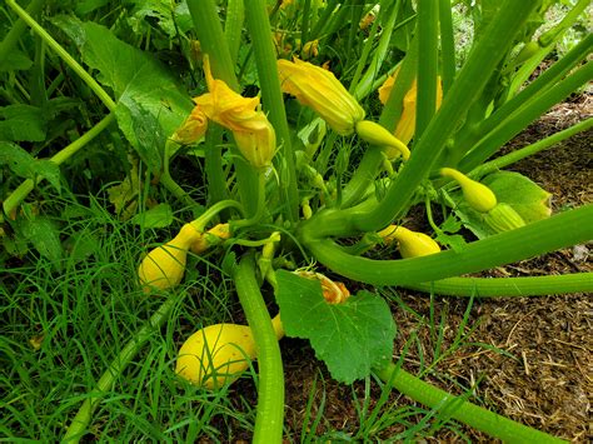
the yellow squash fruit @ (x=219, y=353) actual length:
0.15m
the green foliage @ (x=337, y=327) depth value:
1.33m
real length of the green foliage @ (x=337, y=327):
0.16m
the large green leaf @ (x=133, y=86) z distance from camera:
1.55m
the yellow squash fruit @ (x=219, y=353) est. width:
0.08m
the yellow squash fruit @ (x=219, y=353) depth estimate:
1.38m
